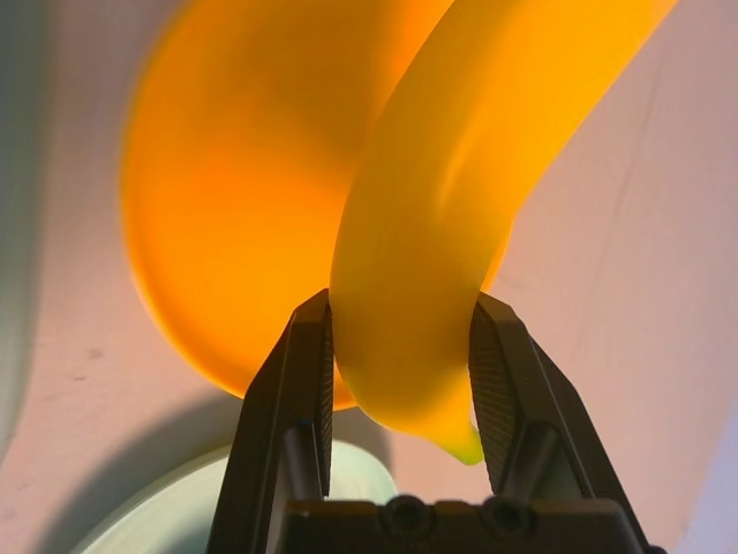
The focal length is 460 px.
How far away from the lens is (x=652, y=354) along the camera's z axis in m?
0.446

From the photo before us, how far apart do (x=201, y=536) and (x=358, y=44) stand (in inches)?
9.51

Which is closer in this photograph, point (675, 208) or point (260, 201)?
point (260, 201)

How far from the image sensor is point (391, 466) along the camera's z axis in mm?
286

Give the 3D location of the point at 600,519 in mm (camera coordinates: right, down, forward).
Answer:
(32, 33, 61)

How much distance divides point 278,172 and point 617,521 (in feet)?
0.558

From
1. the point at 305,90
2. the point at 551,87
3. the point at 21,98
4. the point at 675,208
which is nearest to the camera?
the point at 551,87

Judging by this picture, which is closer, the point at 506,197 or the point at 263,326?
the point at 506,197

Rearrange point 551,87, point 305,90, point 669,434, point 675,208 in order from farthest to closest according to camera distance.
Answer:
point 669,434 > point 675,208 > point 305,90 > point 551,87

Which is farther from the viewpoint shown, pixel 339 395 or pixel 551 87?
pixel 339 395

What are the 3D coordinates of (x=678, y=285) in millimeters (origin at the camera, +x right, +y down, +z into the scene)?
(308, 9, 437)

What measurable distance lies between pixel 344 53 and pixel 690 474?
0.704m

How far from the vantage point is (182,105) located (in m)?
0.165

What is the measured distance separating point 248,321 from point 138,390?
54 millimetres

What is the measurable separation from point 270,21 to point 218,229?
83 mm

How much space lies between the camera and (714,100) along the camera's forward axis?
1.247ft

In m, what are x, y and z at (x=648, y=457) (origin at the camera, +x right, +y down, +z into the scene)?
(0.324, 0.205, 0.509)

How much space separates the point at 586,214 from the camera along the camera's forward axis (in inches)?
12.92

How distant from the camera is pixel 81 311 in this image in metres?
0.171

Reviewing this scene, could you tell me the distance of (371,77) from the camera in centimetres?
20.1

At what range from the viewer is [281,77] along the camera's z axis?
18.3 cm

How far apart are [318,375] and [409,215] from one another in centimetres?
3.9

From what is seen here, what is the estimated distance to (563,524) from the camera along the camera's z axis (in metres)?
0.060
